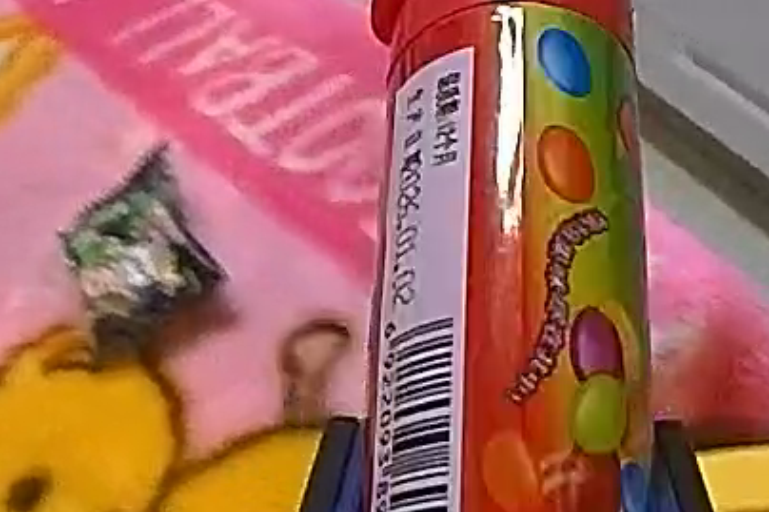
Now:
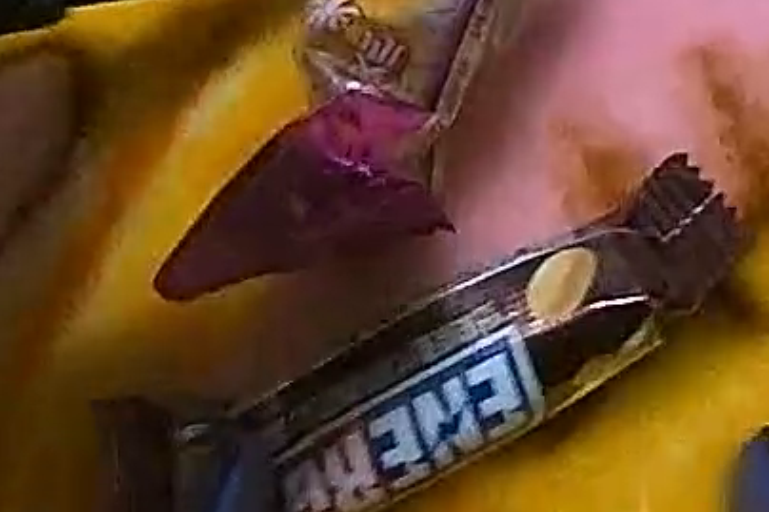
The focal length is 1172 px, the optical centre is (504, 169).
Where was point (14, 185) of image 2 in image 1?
out of view
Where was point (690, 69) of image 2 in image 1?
out of view
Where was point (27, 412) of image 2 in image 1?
out of view
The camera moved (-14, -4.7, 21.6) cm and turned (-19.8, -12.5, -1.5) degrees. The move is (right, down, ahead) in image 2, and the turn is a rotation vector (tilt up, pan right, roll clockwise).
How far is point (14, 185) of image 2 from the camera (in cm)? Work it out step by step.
In image 1: out of view, so can't triangulate
Estimated depth ≈ 17.5 cm
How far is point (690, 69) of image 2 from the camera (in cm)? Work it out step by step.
In image 1: out of view, so can't triangulate
Estimated depth ≈ 15.3 cm
